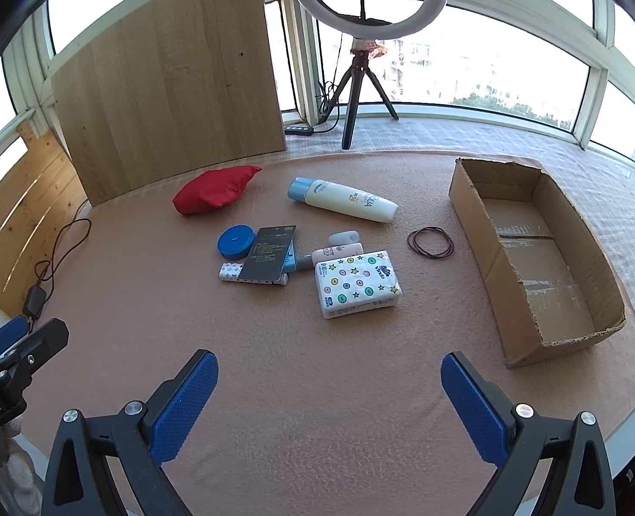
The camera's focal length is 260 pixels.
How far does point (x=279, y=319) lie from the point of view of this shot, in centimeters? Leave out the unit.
26.9
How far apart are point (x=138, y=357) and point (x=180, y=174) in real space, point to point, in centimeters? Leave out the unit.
40.2
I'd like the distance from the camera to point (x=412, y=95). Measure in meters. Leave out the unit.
0.620
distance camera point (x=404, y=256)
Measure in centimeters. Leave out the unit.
29.3
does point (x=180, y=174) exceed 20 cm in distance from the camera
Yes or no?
yes
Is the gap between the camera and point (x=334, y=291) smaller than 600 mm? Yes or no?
yes
